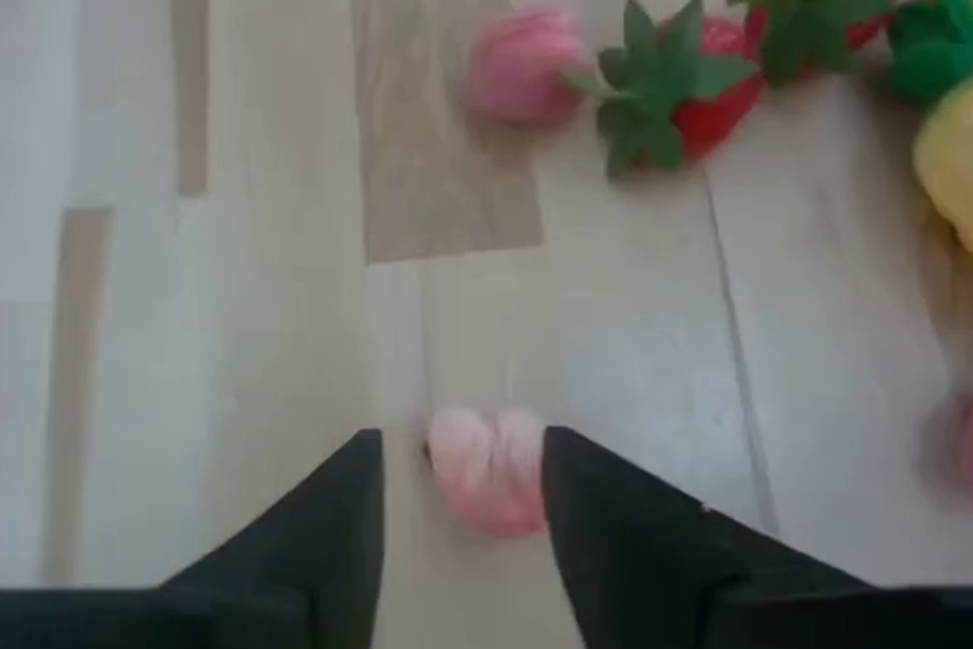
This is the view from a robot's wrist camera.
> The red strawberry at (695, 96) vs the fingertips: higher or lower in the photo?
Higher.
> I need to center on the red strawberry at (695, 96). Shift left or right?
Right.
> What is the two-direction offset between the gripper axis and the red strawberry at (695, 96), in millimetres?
Right: 54 millimetres, up: 57 millimetres.
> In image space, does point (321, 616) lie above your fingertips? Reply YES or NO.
NO.
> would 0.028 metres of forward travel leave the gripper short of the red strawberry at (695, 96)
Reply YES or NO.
YES.
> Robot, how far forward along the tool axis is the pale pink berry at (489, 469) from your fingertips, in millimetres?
21 millimetres.
